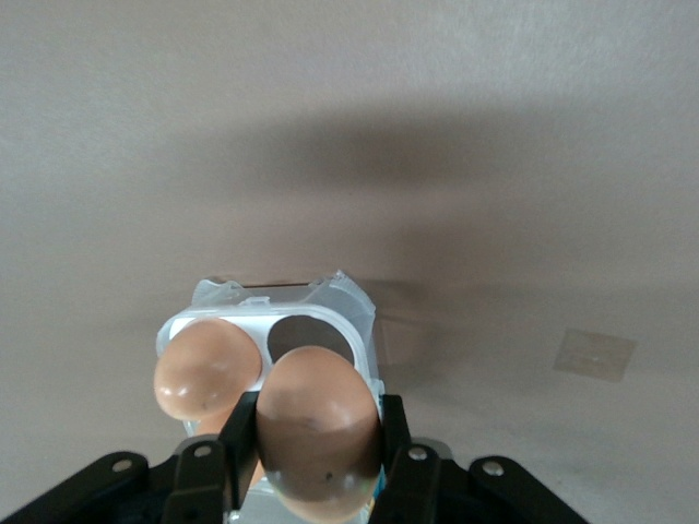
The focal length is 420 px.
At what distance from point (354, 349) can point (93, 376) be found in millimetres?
205

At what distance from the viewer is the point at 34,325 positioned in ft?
0.880

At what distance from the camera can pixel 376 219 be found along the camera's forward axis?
0.191 meters

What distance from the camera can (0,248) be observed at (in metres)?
0.250

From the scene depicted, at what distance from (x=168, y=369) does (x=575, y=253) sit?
17.2 cm

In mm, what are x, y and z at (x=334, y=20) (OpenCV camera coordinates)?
(-7, -96, 166)

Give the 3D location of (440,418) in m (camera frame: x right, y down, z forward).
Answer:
(0.047, 0.082, 0.222)

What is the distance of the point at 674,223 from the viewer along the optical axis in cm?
16.4

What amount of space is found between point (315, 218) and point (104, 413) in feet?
0.696

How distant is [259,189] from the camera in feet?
0.652

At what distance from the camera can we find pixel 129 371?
26.3cm

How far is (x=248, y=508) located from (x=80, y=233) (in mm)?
186

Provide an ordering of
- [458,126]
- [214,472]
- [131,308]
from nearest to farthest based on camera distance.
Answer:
[214,472] < [458,126] < [131,308]

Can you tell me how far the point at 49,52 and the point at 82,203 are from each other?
0.073 metres

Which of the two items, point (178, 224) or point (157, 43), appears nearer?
point (157, 43)

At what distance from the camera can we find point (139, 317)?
0.803 feet

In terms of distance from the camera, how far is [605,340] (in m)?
0.187

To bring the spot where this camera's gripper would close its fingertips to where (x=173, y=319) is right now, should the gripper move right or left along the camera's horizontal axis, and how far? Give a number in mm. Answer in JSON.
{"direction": "left", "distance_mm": 71}

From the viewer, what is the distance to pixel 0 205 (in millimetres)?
239

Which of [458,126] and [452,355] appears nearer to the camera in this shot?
[458,126]

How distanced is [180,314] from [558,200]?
168mm

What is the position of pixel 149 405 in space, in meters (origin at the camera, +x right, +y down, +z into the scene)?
(-0.131, 0.091, 0.270)

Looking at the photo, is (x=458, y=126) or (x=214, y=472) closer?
(x=214, y=472)

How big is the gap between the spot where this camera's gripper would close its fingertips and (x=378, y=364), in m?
0.061

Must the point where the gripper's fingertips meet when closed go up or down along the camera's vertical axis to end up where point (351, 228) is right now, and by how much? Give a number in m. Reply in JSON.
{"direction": "up", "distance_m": 0.076}

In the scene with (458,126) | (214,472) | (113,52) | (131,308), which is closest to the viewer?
(214,472)

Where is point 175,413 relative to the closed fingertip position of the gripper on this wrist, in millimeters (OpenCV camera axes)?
(-59, -1, 2)
